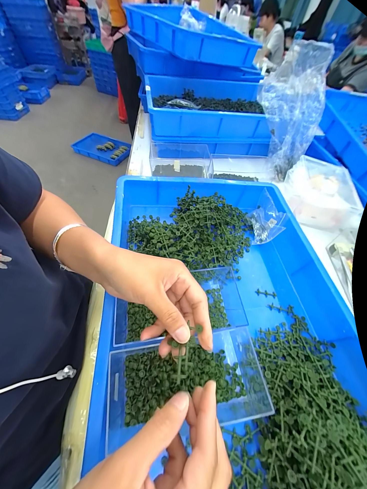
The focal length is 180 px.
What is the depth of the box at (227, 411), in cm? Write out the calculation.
Edges: (106, 404), (260, 368)
Actual size ≈ 22.5 cm
Size in the image = sqrt((260 - 106)^2 + (404 - 368)^2) = 158 px
Depth = focal length * actual size / size in the image = 180 * 22.5 / 158 = 25.6 cm
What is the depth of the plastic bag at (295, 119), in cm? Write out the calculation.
Edges: (301, 40), (277, 181)
Actual size ≈ 43.4 cm
Size in the image = sqrt((301 - 277)^2 + (181 - 40)^2) = 143 px
Depth = focal length * actual size / size in the image = 180 * 43.4 / 143 = 54.6 cm
